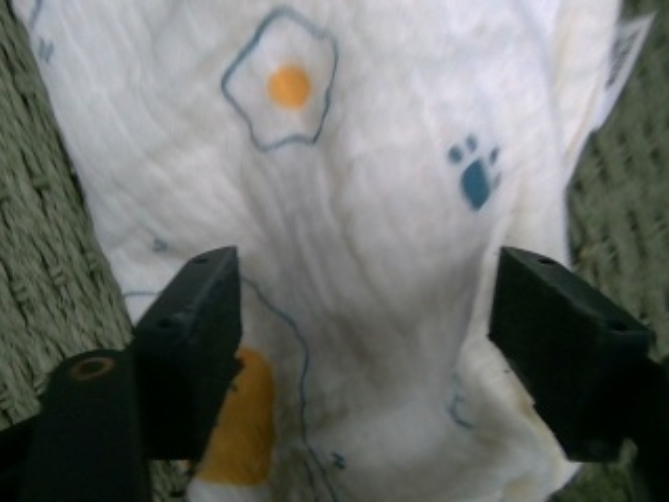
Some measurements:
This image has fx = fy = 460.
Say the depth of the spot at [354, 84]. Answer in meters. 0.094 metres.
Give me the depth of the spot at [84, 231]. Answer in meters. 0.126 metres.
Kindly provide the distance between the spot at [557, 126] and the spot at [354, 84]. Answer in meters. 0.052 metres.
What's the additional depth of the spot at [651, 132] compared with the spot at [557, 126]? Answer in meters. 0.031 metres.
Where along the depth axis is the spot at [611, 241], counting from the camera? Answer in meters. 0.142 metres.
From the spot at [611, 241], how far is the spot at [454, 471]? Answer in meters. 0.089 metres.
